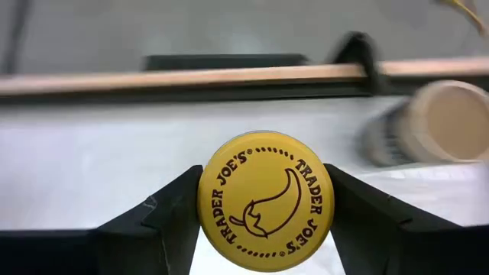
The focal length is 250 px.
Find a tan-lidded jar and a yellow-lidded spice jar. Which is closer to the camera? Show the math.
Tan-lidded jar: at (432, 121), depth ≈ 17.0 cm
Yellow-lidded spice jar: at (265, 200), depth ≈ 8.5 cm
Depths: 8.5 < 17.0
Closer to the camera: yellow-lidded spice jar
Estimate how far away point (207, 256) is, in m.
0.268
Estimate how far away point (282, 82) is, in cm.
29.0
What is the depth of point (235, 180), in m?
0.086
